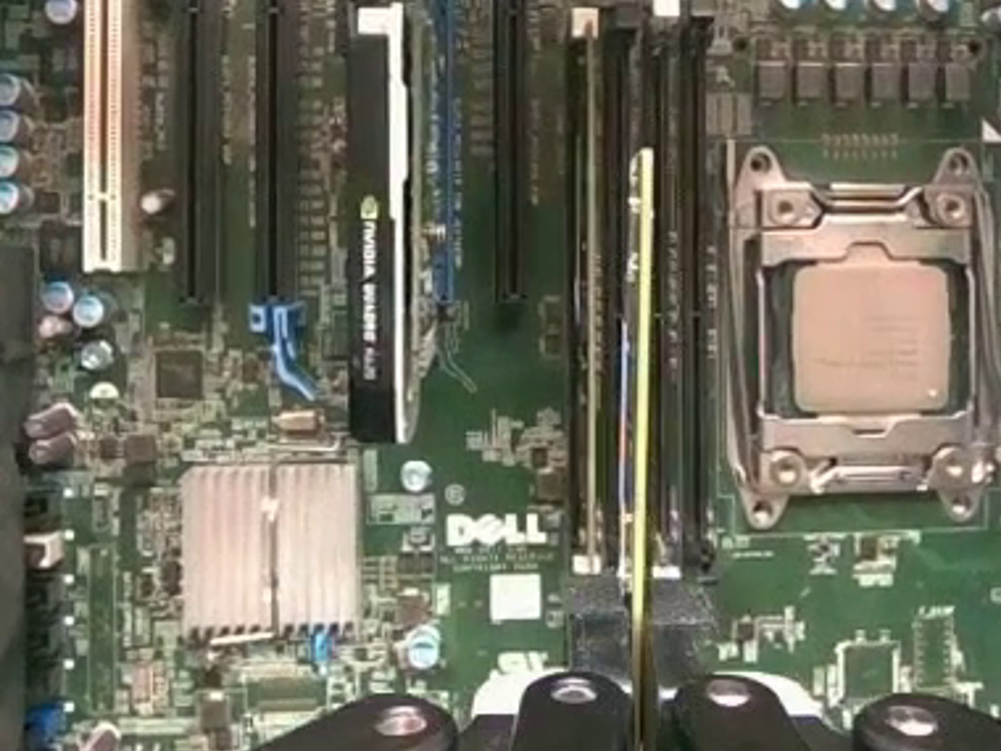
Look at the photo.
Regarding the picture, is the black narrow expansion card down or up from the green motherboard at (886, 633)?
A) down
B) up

B

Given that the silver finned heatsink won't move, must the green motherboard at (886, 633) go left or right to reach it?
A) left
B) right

A

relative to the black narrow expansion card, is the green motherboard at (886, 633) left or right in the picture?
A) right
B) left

A

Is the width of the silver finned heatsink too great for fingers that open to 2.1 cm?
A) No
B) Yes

B

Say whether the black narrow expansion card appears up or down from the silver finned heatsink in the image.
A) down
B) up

B

